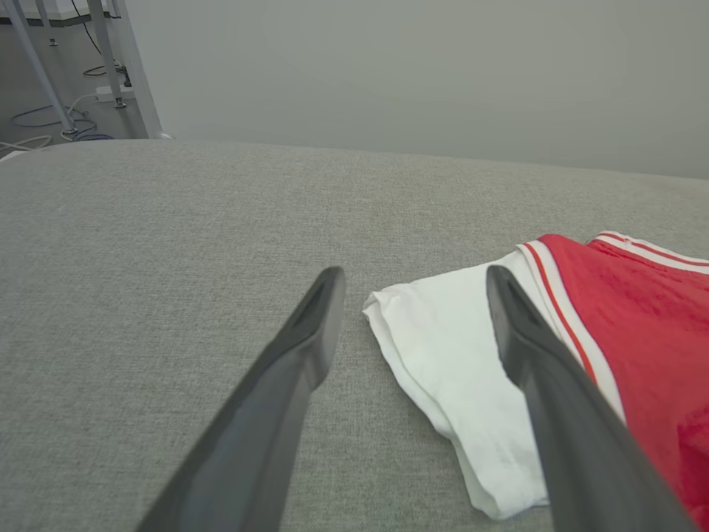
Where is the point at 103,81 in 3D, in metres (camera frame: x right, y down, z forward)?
(-1.082, -0.800, 1.634)

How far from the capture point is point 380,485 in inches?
5.83

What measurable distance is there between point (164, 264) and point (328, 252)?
100 mm

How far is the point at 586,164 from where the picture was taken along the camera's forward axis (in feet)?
1.94

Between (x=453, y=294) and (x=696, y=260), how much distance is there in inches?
7.93

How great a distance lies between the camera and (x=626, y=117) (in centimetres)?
53.0

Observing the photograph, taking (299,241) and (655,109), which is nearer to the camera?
(299,241)

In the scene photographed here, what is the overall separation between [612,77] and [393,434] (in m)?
0.62

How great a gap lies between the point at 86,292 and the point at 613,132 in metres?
0.72

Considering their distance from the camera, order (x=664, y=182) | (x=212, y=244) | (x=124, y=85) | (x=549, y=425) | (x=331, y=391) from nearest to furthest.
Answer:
1. (x=549, y=425)
2. (x=331, y=391)
3. (x=212, y=244)
4. (x=664, y=182)
5. (x=124, y=85)

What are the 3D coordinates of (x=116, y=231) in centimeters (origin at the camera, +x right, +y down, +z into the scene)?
(-16.2, -2.4, 26.4)

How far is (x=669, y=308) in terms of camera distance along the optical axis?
0.642 feet

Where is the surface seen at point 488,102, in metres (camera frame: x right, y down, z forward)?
(0.215, -0.265, 0.549)

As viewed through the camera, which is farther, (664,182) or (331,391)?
(664,182)

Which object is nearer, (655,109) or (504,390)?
(504,390)

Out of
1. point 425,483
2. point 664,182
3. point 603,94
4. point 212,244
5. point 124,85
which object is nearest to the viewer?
point 425,483

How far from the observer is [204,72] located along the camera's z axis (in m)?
0.59

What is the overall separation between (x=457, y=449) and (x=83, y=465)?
0.15 metres

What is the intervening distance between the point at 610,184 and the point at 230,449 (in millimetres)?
433

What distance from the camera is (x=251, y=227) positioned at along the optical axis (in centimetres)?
26.5

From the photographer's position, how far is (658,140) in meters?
0.54

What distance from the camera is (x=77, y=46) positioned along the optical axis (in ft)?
6.92

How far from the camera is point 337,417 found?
167 mm
